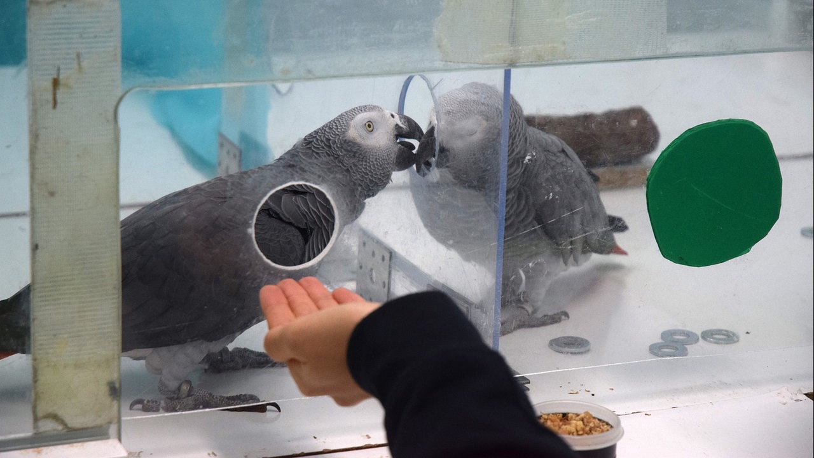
Need depth of the plastic food container from the camera.
Options: 59 cm | 27 cm
Answer: 59 cm
quick q: the grey parrot at (x=530, y=207) under 30 cm from the cam?
Options: Yes | No
Answer: No
How far does the spot at (x=174, y=167) lie from the point of view of this shot?
Options: 63 cm | 102 cm | 39 cm
Answer: 63 cm
Estimate depth: the spot at (x=48, y=206).
Options: 29 cm | 215 cm | 56 cm | 110 cm
Answer: 56 cm
what is distance of the spot at (x=268, y=245) to the camera
Options: 64 cm | 143 cm | 43 cm | 96 cm
Answer: 64 cm
Find out if the spot at (x=793, y=275) is farther than 100 cm from the camera
Options: Yes | No
Answer: No
what is distance between the plastic food container at (x=589, y=441) and the grey parrot at (x=530, y=207)
Options: 9 cm | 19 cm
Answer: 19 cm
